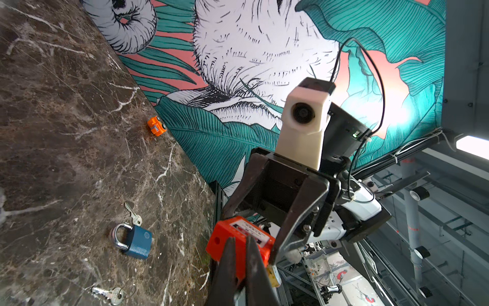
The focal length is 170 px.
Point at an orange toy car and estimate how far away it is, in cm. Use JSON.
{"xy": [157, 127], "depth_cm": 43.2}
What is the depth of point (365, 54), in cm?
57.4
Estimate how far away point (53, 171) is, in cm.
20.6
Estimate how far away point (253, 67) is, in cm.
56.8
